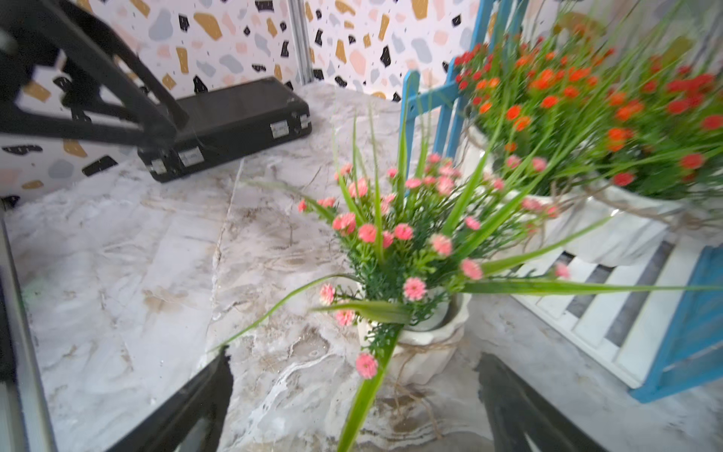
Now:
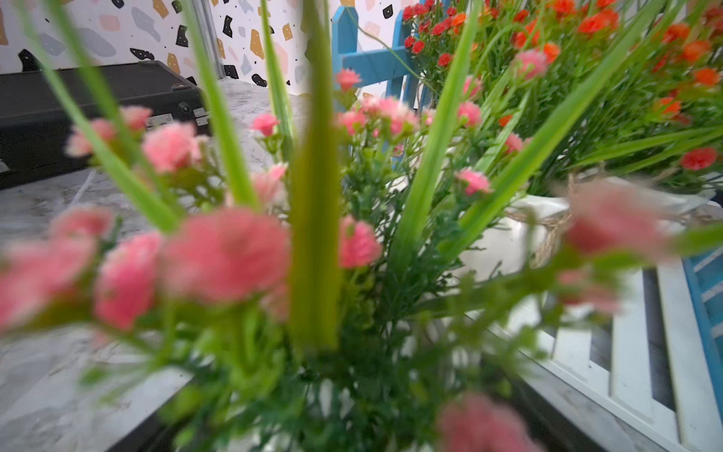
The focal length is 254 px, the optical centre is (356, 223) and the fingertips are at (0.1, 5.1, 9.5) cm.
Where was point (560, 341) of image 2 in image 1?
[546, 296]
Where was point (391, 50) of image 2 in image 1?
[443, 90]
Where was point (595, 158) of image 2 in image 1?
[567, 174]
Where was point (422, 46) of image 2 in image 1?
[466, 85]
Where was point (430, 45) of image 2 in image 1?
[472, 85]
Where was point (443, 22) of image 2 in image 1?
[481, 69]
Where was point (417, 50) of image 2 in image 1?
[462, 87]
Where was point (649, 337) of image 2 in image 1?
[626, 304]
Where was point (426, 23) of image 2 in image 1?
[469, 70]
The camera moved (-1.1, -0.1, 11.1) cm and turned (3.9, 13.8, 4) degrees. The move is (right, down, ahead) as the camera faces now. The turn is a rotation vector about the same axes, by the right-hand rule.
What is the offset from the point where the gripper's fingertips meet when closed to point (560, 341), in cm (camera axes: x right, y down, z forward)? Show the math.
In image 1: (546, 296)
Lens distortion: small
Without the rotation = (546, 296) rotated by (-3.9, -13.8, -4) degrees = (471, 294)
Disparity in x = 471 - 560 = -89 px
Pixels from centre = 471 - 356 = 115 px
Depth = (focal length * move right - pixels from centre * move ahead) / disparity = (254 * (-1.1) - 115 * 11.1) / (-89) = (-279.4 - 1276.5) / (-89) = -1555.9 / (-89) = 17.5 cm
Right of the camera ≈ 14.1 cm
Down from the camera ≈ 7.6 cm
Offset = (right, down, depth) - fingertips = (14.1, 7.6, 17.5) - (0.1, 5.1, 9.5) = (14.0, 2.5, 8.0) cm
Would closing now pinch that exact spot? no
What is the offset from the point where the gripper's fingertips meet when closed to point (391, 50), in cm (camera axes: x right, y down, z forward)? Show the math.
In image 1: (443, 90)
Lens distortion: small
Without the rotation = (443, 90) rotated by (-3.9, -13.8, -4) degrees = (369, 114)
Disparity in y = 114 - 50 = 64 px
Pixels from centre = 114 - 223 = -109 px
Depth = (focal length * move down - pixels from centre * move ahead) / disparity = (254 * (-0.1) - (-109) * 11.1) / 64 = (-25.4 - (-1209.9)) / 64 = 1184.5 / 64 = 18.5 cm
Right of the camera ≈ 2.6 cm
Down from the camera ≈ -11.8 cm
Offset = (right, down, depth) - fingertips = (2.6, -11.8, 18.5) - (0.1, 5.1, 9.5) = (2.5, -16.9, 9.0) cm
Would closing now pinch that exact spot? no
